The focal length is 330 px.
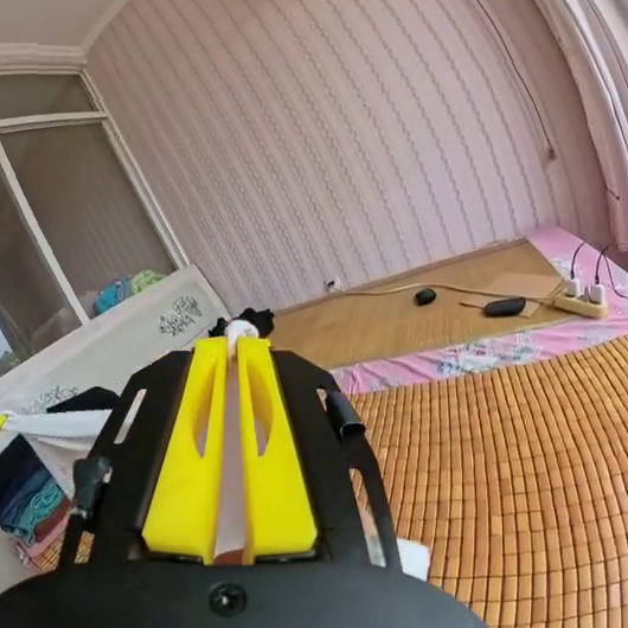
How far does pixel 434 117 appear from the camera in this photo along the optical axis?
154.4 cm

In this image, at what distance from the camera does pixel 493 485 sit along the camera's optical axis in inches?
22.74

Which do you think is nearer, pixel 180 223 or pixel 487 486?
pixel 487 486

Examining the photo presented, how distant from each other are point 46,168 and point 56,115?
453 millimetres

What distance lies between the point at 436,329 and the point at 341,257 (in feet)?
3.009

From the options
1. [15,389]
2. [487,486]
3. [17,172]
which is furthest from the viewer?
[17,172]

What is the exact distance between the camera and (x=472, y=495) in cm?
57.9

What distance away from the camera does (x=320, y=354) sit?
1.413 meters

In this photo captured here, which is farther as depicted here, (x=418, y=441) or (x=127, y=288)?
(x=127, y=288)

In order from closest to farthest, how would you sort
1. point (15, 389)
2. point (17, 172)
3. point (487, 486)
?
point (487, 486) → point (15, 389) → point (17, 172)

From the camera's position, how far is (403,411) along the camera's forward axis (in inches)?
35.35

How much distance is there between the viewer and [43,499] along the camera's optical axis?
0.840 meters

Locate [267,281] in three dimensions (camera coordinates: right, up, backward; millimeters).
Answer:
(-302, 215, -2172)

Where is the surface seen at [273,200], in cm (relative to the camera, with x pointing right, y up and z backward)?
(-22.6, 68.1, -194.8)

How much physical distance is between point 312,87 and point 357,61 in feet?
0.938

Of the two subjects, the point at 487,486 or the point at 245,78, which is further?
the point at 245,78

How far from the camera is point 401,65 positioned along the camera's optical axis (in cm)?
145.8

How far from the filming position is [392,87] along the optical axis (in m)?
1.524

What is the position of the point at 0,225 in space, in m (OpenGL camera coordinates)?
(-1.818, 0.589, -1.364)

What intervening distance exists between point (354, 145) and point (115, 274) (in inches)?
68.45

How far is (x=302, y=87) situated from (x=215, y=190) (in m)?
0.838

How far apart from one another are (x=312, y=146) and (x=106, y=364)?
1622 mm

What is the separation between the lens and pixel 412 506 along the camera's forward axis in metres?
0.612
